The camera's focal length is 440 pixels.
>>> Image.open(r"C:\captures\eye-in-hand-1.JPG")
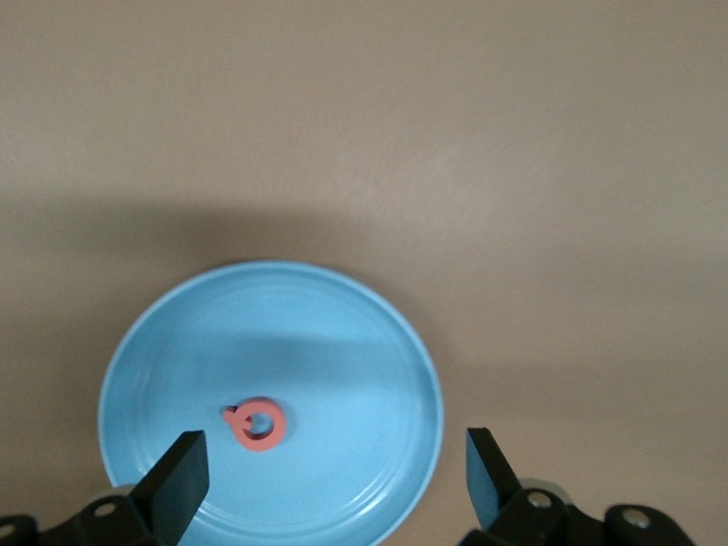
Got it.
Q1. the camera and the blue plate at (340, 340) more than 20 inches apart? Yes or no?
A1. No.

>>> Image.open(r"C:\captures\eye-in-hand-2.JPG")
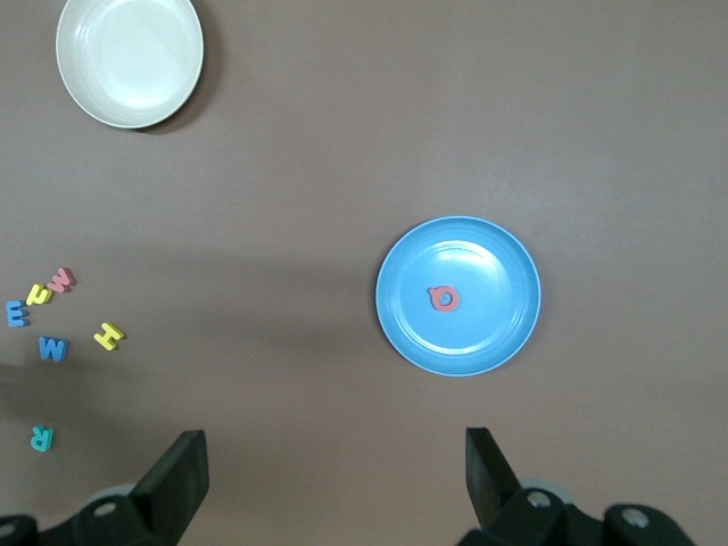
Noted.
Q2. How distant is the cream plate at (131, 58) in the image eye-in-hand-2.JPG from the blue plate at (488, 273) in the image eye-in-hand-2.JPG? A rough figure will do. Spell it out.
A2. Twenty-one inches.

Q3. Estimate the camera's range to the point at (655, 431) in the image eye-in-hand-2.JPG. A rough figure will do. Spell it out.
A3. Twenty-one inches.

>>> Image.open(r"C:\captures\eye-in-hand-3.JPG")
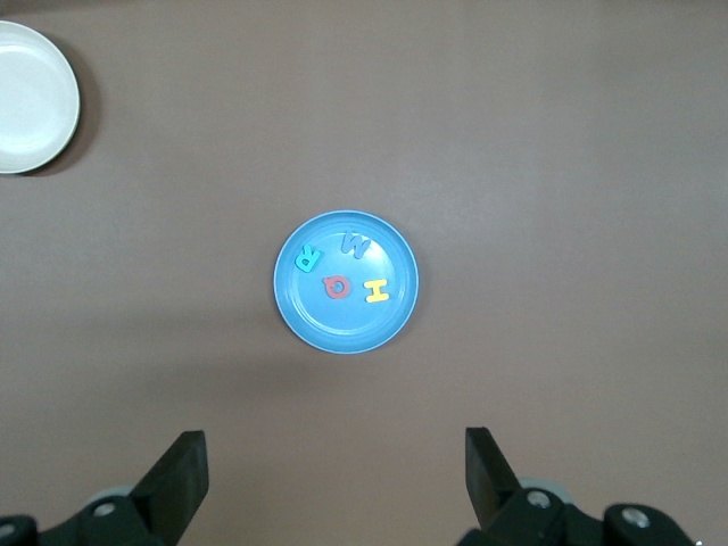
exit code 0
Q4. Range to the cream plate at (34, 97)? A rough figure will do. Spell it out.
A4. Twenty-four inches.

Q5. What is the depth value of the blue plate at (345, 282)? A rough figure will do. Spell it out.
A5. Twenty-four inches.

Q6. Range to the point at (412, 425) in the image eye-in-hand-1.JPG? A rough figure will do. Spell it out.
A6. Eleven inches.

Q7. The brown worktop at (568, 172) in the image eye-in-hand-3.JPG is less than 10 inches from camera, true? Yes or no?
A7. No.

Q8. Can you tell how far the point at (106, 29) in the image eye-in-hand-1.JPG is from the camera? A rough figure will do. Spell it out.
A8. Ten inches.

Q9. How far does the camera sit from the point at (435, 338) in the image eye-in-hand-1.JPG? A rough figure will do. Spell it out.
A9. Eleven inches.

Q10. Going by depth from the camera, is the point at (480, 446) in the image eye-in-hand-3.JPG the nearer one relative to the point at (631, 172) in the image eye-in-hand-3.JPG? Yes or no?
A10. Yes.

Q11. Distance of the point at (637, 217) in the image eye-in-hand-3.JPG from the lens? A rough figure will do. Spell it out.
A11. Twenty-five inches.

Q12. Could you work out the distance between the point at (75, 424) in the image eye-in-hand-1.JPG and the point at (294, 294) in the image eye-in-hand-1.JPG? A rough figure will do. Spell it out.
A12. Six inches.

